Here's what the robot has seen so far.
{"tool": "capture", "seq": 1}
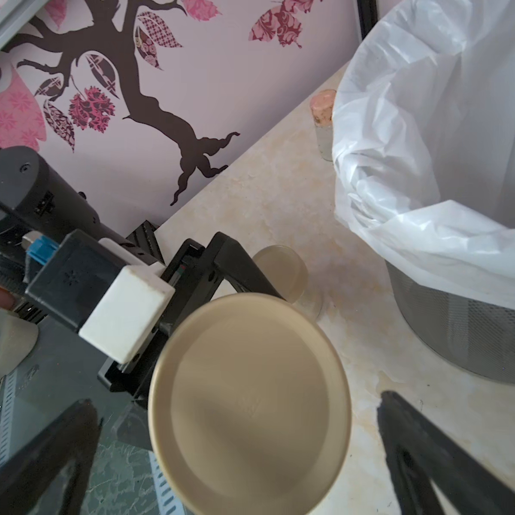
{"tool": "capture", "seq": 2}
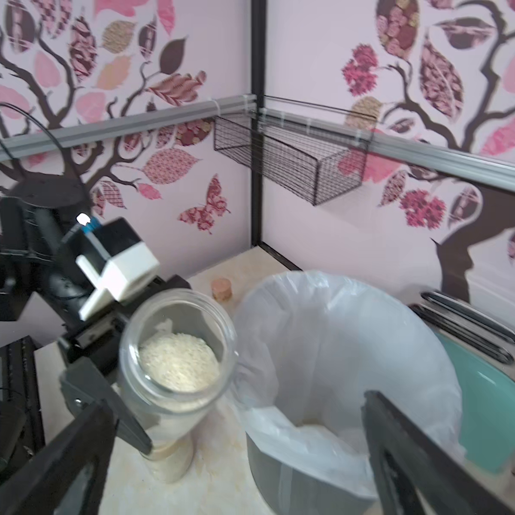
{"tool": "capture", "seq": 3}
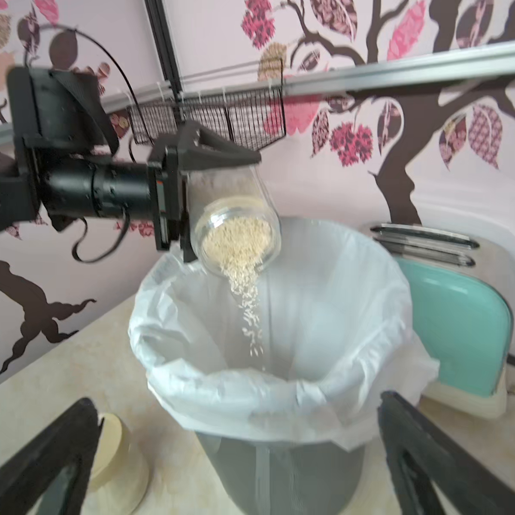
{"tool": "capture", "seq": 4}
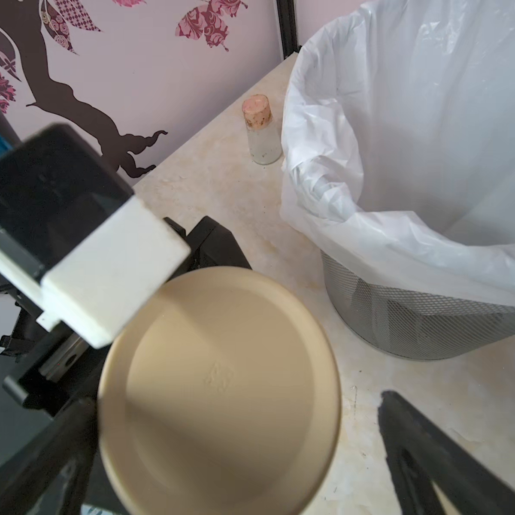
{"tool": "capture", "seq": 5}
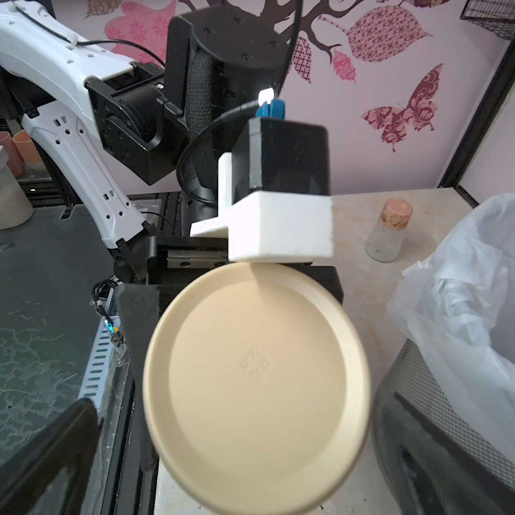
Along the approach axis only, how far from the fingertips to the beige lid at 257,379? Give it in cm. 0.8 cm
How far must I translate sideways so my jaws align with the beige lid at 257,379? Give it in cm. right 0.6 cm
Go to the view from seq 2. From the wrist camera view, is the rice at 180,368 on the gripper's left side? yes
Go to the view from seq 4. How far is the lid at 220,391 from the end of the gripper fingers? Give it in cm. 1.1 cm
